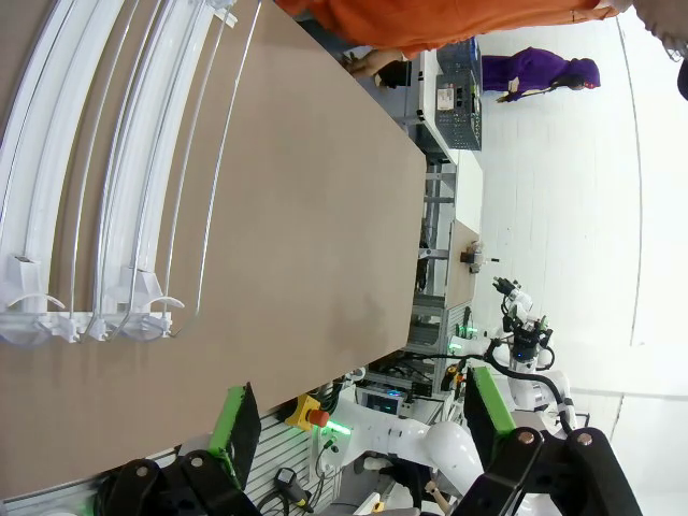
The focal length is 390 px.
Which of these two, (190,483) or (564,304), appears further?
(564,304)

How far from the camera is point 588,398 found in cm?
380.3

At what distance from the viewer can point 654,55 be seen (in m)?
3.340

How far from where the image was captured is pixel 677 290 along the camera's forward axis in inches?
131.75

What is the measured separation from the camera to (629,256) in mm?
3676

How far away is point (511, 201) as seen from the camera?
434.9cm

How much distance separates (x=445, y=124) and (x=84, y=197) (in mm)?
1381

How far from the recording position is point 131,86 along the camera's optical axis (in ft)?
0.975

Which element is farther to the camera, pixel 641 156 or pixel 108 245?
pixel 641 156

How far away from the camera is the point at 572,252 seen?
4004 mm

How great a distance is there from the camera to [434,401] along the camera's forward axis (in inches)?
109.61

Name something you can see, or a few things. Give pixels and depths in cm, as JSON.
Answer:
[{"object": "dispenser", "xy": [102, 173], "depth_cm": 29.2}]

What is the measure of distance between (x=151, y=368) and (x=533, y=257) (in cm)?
451.2

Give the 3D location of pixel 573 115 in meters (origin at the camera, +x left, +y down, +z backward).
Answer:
(-2.747, -2.009, -3.991)

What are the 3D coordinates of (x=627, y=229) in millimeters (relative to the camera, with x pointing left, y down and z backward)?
(-3185, -557, -3695)

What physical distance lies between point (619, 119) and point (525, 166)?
1439 millimetres

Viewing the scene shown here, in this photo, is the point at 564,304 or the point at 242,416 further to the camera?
the point at 564,304

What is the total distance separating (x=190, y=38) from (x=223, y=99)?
0.088 m
